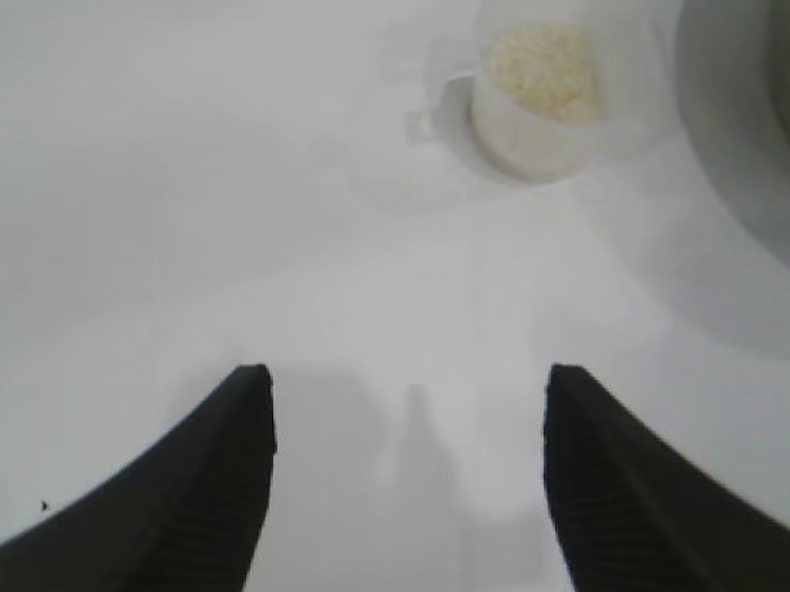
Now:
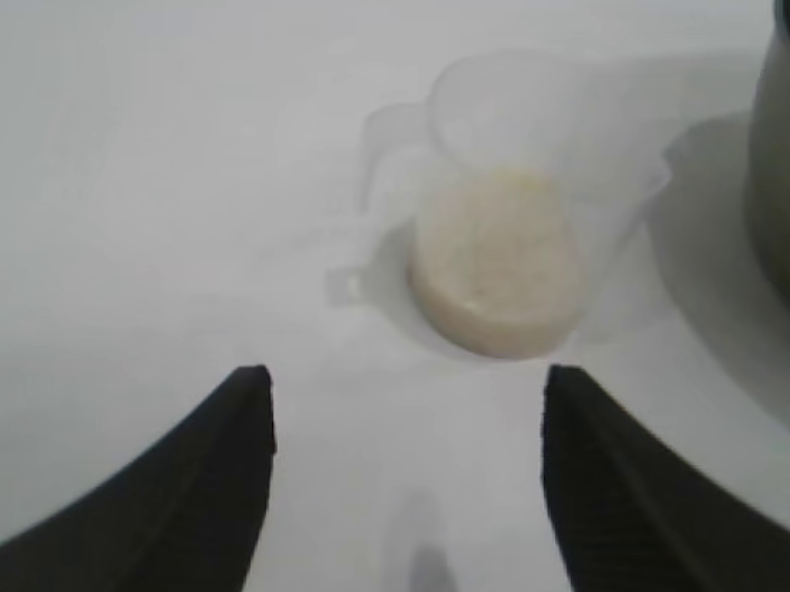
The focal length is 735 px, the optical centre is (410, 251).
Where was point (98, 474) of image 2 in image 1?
[229, 334]
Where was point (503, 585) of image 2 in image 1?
[465, 392]
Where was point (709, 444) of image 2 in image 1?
[602, 305]
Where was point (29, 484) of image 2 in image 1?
[192, 341]
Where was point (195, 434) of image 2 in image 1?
on the gripper
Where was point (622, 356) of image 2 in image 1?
[555, 246]
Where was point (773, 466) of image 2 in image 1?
[641, 318]
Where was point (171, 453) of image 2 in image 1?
on the gripper
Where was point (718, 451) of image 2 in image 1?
[607, 310]
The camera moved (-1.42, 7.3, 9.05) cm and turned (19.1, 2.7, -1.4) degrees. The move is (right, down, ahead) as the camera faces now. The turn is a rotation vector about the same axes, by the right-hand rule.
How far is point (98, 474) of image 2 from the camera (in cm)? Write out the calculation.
Same point in image 1: (229, 334)
Lens distortion: small
With the camera's turn undone = (229, 334) rotated by (-19.1, -2.7, 1.4) degrees = (166, 600)
Disparity in y = 600 − 474 = 126 px
Pixels from centre = 600 − 251 = 349 px
Depth = (focal length × move down − pixels from centre × move ahead) / disparity = (735 × 7.3 − 349 × 9.05) / 126 = (5365.5 − 3158.45) / 126 = 2207.05 / 126 = 17.5 cm
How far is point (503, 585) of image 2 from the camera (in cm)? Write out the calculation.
Same point in image 1: (465, 392)
Lens distortion: small
With the camera's turn undone = (465, 392) rotated by (-19.1, -2.7, 1.4) degrees = (428, 675)
Disparity in y = 675 − 585 = 90 px
Pixels from centre = 675 − 251 = 424 px
Depth = (focal length × move down − pixels from centre × move ahead) / disparity = (735 × 7.3 − 424 × 9.05) / 90 = (5365.5 − 3837.2) / 90 = 1528.3 / 90 = 17.0 cm
